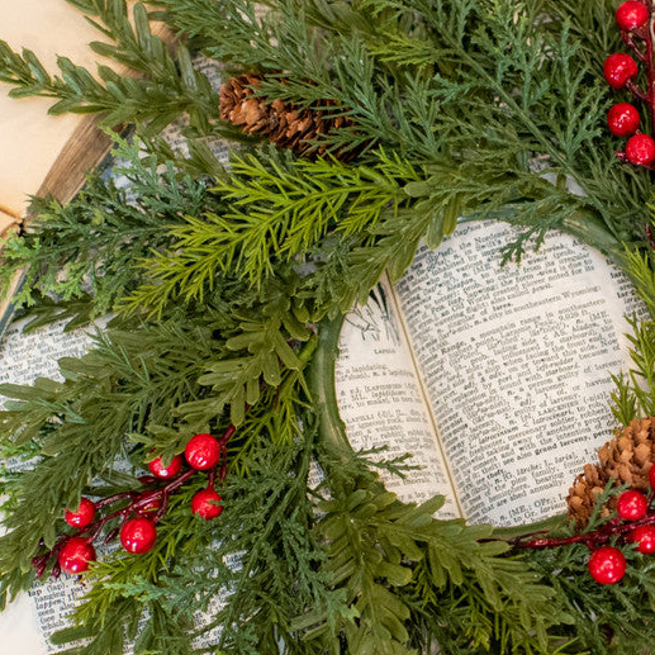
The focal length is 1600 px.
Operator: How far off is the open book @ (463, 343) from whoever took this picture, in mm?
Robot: Approximately 550 mm.
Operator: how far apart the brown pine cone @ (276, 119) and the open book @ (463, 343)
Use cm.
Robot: 10.0 cm
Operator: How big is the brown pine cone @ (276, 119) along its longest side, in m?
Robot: I make the brown pine cone @ (276, 119) about 0.039 m.
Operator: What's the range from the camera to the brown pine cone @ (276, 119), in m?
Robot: 0.505 m.
